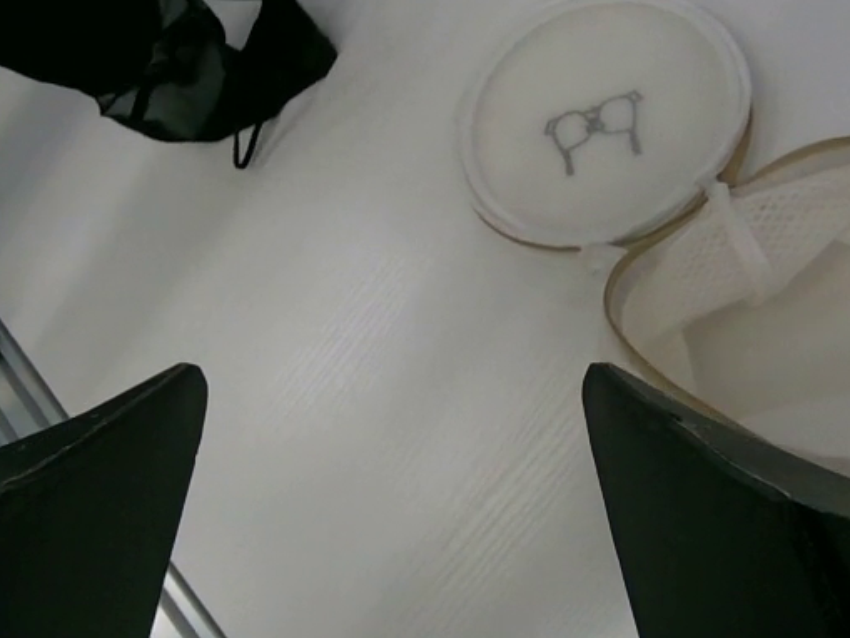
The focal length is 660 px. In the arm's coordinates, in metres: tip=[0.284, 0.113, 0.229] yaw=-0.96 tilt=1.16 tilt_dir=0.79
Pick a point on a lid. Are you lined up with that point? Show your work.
Lid: pixel (605, 117)
Spot straight below the gripper: (561, 424)
Offset right in the picture ≈ 0.036 m
Offset up in the picture ≈ 0.170 m
Picture right, in the arm's axes = (cos(yaw), sin(yaw)) = (cos(-0.96), sin(-0.96)) = (0.574, -0.819)
Picture up, in the arm's axes = (-sin(yaw), cos(yaw)) = (0.819, 0.574)
Move = offset right * picture right + offset up * picture up = 0.036 * (0.574, -0.819) + 0.170 * (0.819, 0.574) = (0.160, 0.068) m
Goal = tip + move = (0.284, 0.113) + (0.160, 0.068) = (0.444, 0.181) m
Length of the move = sqrt(0.160^2 + 0.068^2) = 0.174 m
Lined up (within 0.02 m)? 0.174 >= 0.02, so no
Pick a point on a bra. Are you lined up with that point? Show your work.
Bra: pixel (94, 0)
Spot straight below the gripper: (561, 424)
Offset right in the picture ≈ -0.225 m
Offset up in the picture ≈ 0.235 m
Picture right, in the arm's axes = (cos(yaw), sin(yaw)) = (cos(-0.96), sin(-0.96)) = (0.574, -0.819)
Picture up, in the arm's axes = (-sin(yaw), cos(yaw)) = (0.819, 0.574)
Move = offset right * picture right + offset up * picture up = -0.225 * (0.574, -0.819) + 0.235 * (0.819, 0.574) = (0.063, 0.319) m
Goal = tip + move = (0.284, 0.113) + (0.063, 0.319) = (0.347, 0.432) m
Length of the move = sqrt(0.063^2 + 0.319^2) = 0.325 m
Lined up (within 0.02 m)? 0.325 >= 0.02, so no
